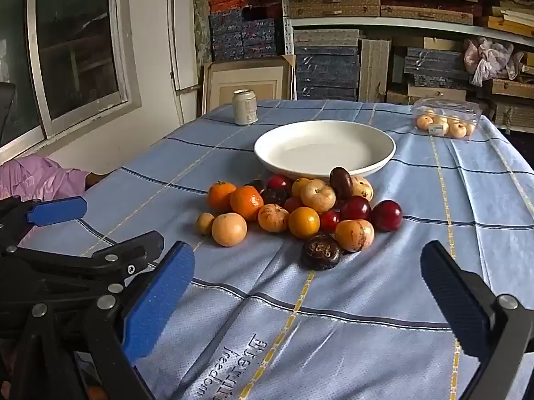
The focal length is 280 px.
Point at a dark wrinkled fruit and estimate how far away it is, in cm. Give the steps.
Location: (322, 251)
Endpoints: (301, 252), (341, 252)
Apparent span = 341 − 301 = 40 px
Physical span ≈ 4.3 cm
Depth = focal length × physical span / apparent span = 280 × 4.3 / 40 = 30.1 cm
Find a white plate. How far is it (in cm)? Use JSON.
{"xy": [309, 148], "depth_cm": 55.3}
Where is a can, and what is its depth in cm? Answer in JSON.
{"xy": [244, 99], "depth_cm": 69.9}
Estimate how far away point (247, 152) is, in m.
0.57
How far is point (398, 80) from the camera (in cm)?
157.8
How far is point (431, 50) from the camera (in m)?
1.33
